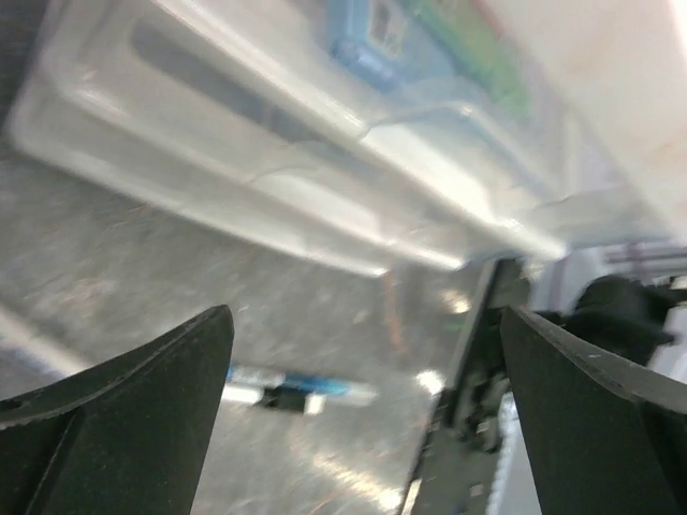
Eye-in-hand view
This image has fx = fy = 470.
Tell me how far into the scene the surface at (3, 325) sits, measured from the camera. (in centimetres) Leave out the unit. Answer: 18.6
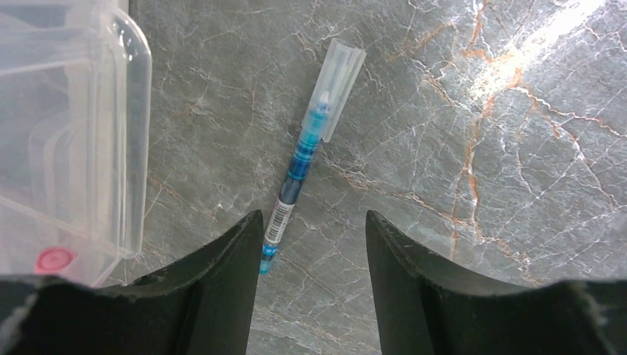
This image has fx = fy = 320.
Tell me how far into the scene the surface at (521, 82) sits, measured from the camera. (in centimetres) Leave out the unit. Answer: 12.4
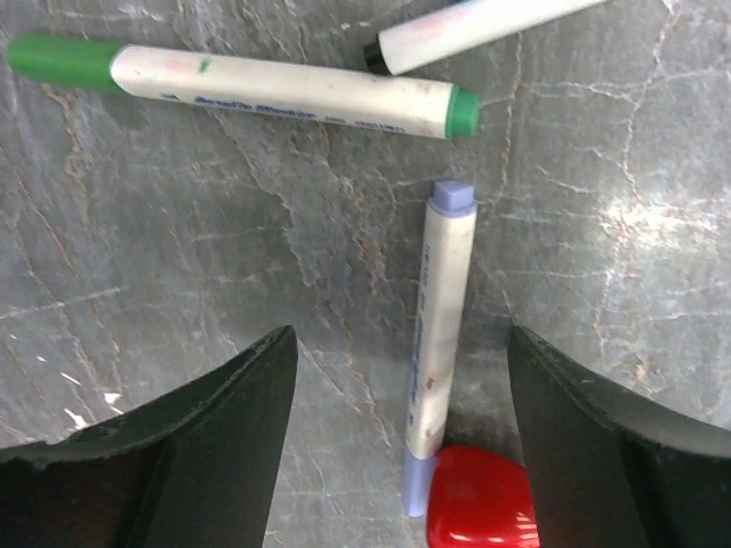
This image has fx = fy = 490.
Tell me how far into the scene the surface at (280, 515) sits, measured from the camera. (in centimetres) Leave out the unit. Answer: 21.1
